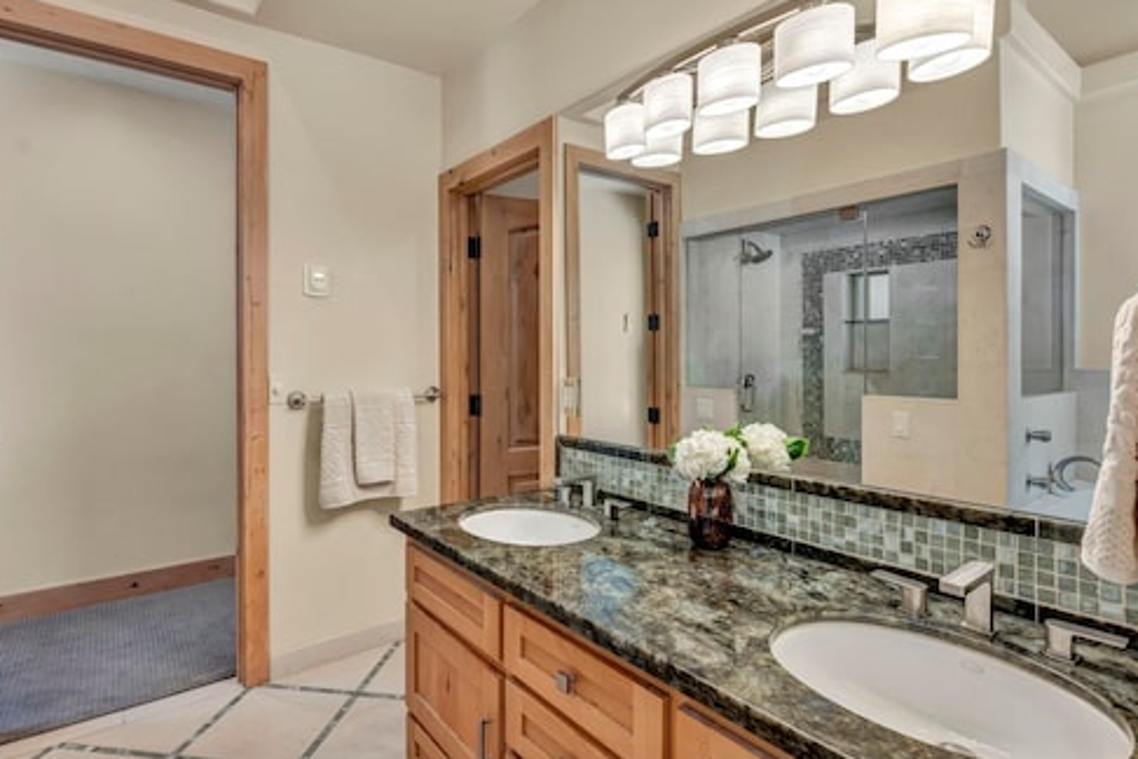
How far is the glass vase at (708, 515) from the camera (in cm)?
147.8
